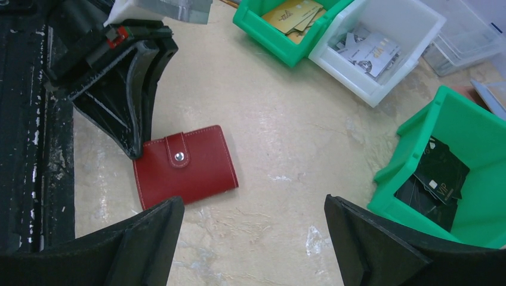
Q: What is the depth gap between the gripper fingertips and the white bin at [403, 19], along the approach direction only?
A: Approximately 353 mm.
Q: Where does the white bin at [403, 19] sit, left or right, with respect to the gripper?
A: The answer is right.
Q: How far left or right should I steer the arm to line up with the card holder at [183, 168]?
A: 79 mm left to line up with the card holder.
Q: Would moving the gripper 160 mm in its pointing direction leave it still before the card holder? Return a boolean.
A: false
